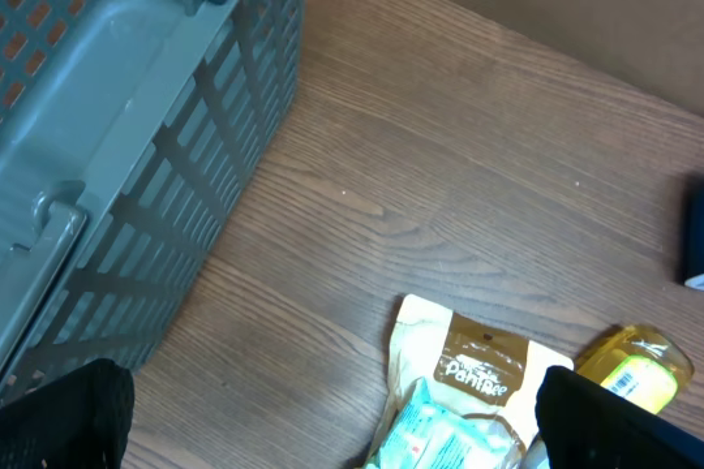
The yellow bottle at (636,365) closer than 20 centimetres to the fingertips? (Y/N) Answer: N
How much reach is still needed along the approach axis to get level with the grey slatted basket at (101,104)? Answer: 36.3 centimetres
In this image, how far are the gripper's fingertips from the snack bag at (477,366)? Answer: 29.4 centimetres
